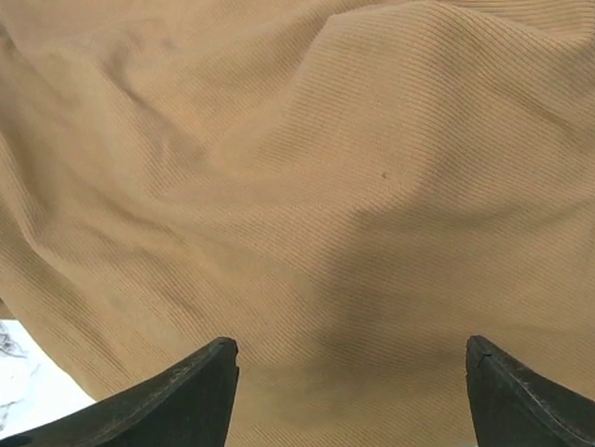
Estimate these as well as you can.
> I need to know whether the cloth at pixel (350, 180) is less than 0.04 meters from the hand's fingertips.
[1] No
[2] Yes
1
